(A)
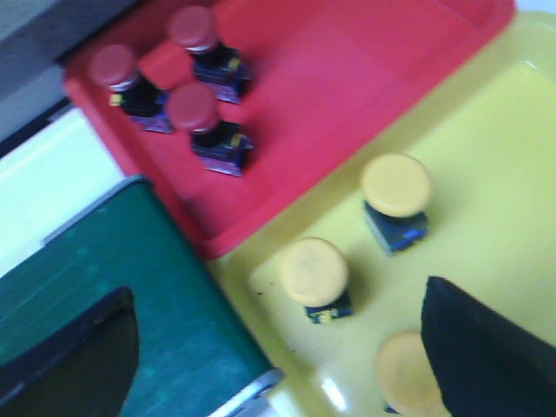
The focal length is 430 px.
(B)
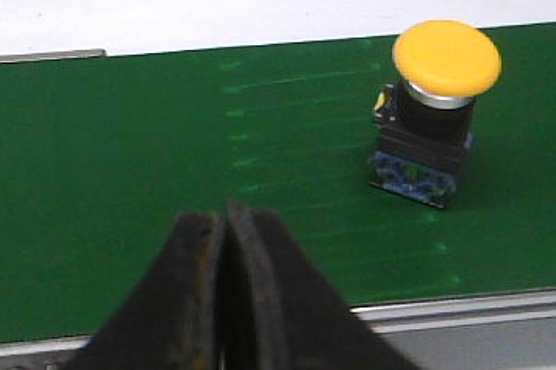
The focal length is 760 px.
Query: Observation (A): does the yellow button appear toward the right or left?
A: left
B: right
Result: B
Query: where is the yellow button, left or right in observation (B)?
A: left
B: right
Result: B
